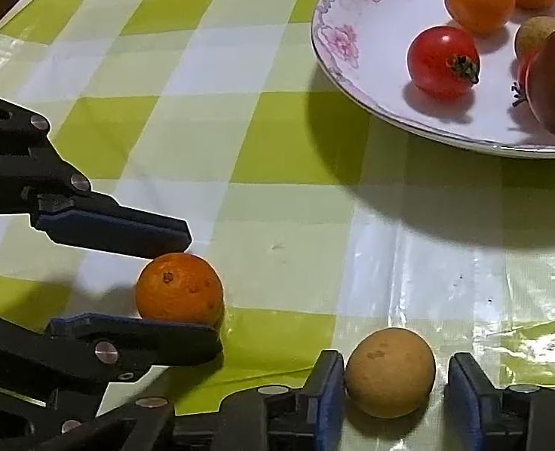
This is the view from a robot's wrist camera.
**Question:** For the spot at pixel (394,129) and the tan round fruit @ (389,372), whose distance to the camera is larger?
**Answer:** The spot at pixel (394,129), I'd say.

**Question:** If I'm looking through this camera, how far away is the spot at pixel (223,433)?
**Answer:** 8.3 cm, roughly.

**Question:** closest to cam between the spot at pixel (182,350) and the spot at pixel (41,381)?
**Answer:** Closer: the spot at pixel (41,381)

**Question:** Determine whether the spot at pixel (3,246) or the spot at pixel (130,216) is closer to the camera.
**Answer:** Looks like the spot at pixel (130,216).

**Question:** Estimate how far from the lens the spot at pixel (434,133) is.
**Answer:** Approximately 17.7 cm.

